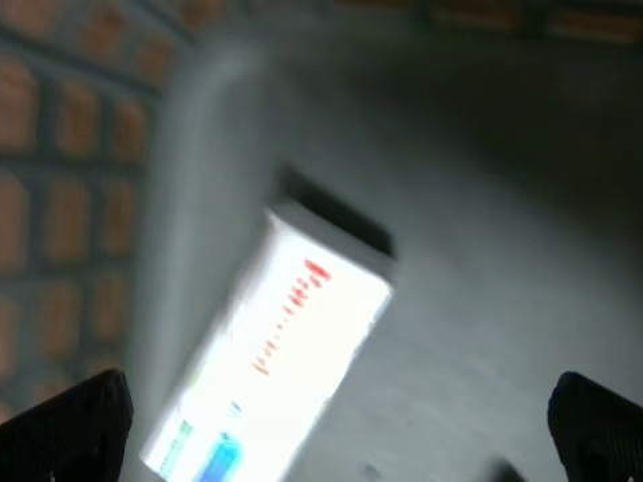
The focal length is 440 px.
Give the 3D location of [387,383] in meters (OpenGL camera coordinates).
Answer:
(0.027, -0.058, -0.176)

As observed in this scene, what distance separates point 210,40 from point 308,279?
9.6 cm

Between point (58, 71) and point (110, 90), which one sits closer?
point (58, 71)

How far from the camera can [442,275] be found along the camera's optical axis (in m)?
0.165

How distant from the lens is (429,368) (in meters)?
0.171

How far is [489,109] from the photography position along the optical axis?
15.3cm

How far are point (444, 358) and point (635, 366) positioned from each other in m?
0.068

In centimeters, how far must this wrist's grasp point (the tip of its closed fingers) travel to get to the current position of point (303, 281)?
6.3

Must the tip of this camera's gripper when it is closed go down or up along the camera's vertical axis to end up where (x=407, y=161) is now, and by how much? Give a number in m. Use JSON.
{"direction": "up", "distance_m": 0.064}

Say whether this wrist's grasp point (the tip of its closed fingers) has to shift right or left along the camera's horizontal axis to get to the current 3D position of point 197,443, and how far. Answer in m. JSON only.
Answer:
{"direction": "left", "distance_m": 0.051}

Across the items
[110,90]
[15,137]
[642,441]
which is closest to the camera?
[642,441]

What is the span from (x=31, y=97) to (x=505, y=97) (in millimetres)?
149

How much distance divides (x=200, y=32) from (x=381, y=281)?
112 mm

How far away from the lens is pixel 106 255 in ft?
0.553

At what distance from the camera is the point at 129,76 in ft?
0.497

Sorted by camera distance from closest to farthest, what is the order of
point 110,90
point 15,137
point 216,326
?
1. point 15,137
2. point 110,90
3. point 216,326

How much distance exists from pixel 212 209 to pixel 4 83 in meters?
0.082

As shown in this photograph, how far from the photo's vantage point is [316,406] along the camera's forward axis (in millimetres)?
163

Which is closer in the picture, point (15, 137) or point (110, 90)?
point (15, 137)

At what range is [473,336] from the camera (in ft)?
0.542

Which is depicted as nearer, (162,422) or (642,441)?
(642,441)

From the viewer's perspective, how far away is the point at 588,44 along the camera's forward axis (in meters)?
0.139

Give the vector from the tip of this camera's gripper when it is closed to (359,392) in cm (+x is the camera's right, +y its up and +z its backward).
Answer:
(1.4, -2.9, -8.4)

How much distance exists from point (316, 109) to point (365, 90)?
0.020 meters

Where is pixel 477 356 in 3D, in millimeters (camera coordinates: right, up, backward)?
(60, -45, -166)

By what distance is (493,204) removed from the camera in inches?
6.18

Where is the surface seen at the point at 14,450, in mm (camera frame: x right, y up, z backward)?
(-45, -31, -65)
